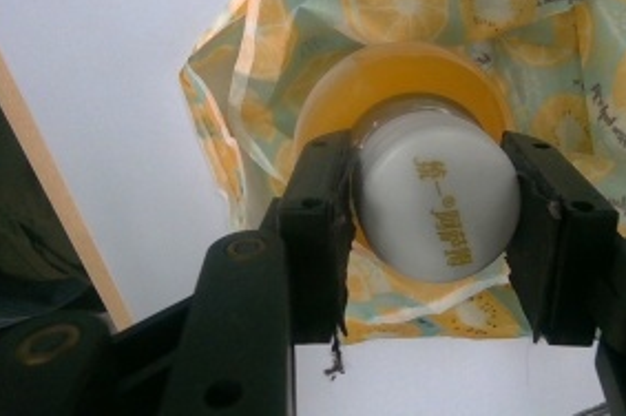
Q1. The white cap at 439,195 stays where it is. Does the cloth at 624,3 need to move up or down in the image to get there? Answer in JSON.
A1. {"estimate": "down"}

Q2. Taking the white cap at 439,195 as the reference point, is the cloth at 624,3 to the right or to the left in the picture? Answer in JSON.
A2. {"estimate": "right"}

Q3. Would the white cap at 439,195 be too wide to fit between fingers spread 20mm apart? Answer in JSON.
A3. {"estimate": true}

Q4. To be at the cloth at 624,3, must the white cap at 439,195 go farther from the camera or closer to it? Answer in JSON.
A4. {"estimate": "farther"}

